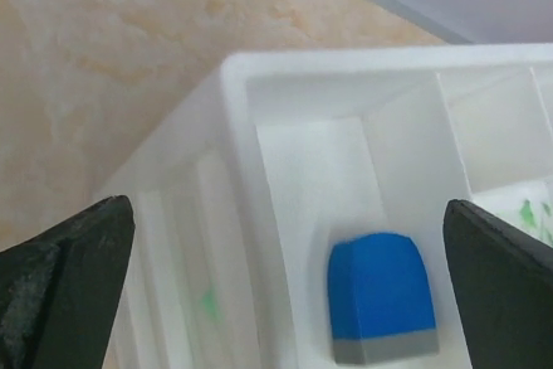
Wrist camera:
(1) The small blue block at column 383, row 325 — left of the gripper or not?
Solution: No.
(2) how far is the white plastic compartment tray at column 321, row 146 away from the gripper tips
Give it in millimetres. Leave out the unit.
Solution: 105
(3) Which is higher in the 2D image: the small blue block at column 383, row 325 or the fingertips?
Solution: The fingertips.
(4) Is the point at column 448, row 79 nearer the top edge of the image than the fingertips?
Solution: Yes.
